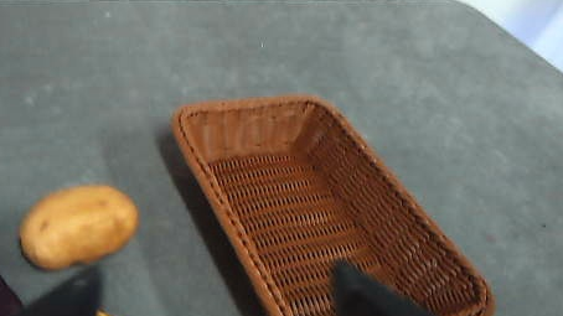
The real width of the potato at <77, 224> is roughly 6 cm.
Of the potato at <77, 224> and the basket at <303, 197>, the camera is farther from the basket.
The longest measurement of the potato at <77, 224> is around 9 cm.
